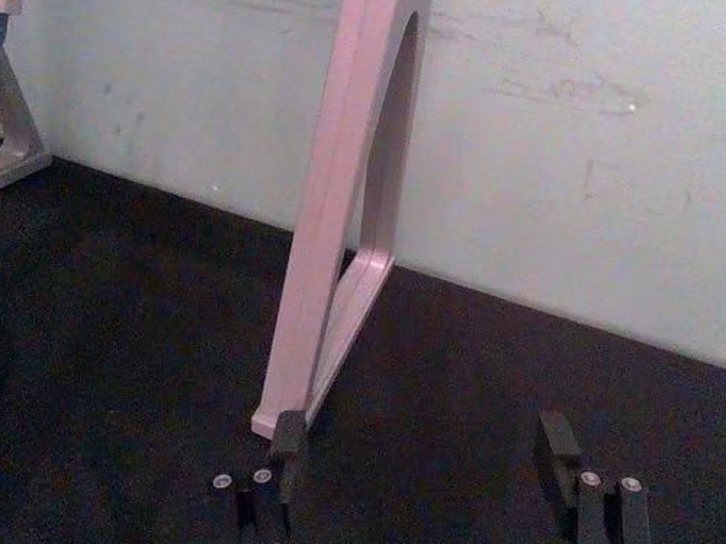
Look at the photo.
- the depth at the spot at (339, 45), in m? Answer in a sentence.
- The depth of the spot at (339, 45) is 0.21 m.
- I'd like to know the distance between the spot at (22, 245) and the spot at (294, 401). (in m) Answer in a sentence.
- Measured in 3D, the distance from the spot at (22, 245) to the spot at (294, 401) is 0.22 m.
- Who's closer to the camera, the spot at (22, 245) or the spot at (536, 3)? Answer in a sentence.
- Weighing the spot at (22, 245) against the spot at (536, 3) for camera distance, the nearer is the spot at (536, 3).
